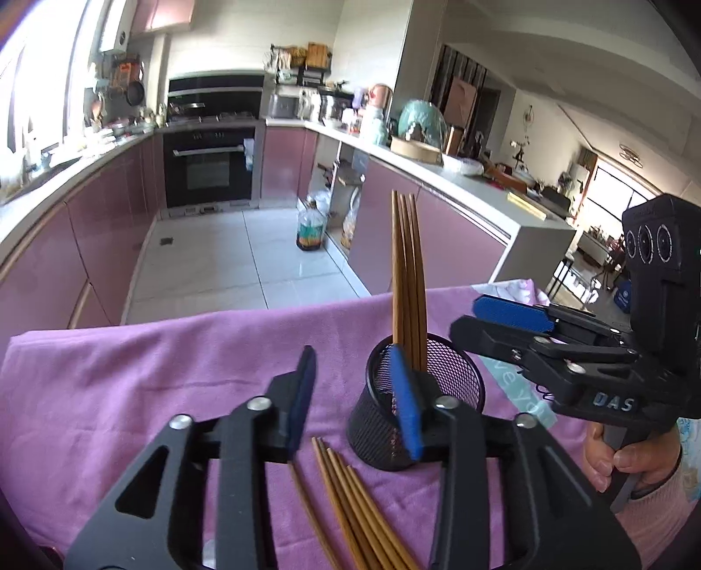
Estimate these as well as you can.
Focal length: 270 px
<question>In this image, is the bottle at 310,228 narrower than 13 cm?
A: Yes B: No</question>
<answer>B: No</answer>
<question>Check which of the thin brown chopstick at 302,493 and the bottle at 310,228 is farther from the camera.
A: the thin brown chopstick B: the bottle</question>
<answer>B: the bottle</answer>
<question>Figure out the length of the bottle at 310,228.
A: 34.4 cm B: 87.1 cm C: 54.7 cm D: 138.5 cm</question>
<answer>A: 34.4 cm</answer>
